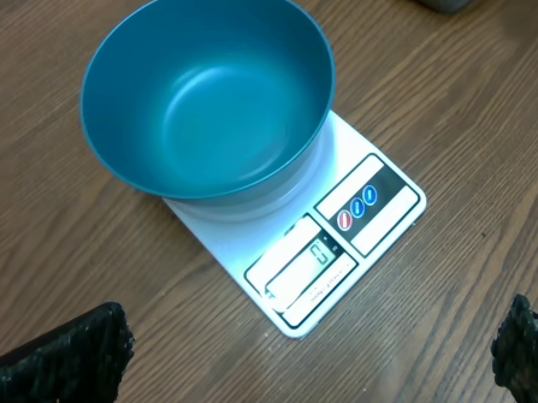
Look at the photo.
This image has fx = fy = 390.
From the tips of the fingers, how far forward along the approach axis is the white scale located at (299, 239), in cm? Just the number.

17.8

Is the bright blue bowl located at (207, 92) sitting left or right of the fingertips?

left

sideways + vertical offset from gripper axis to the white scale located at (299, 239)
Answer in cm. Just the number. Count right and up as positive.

(-1.6, -9.4)

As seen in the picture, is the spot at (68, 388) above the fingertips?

no

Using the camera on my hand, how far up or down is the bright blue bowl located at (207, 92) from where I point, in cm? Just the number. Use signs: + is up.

0.1

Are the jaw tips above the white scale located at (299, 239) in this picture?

no

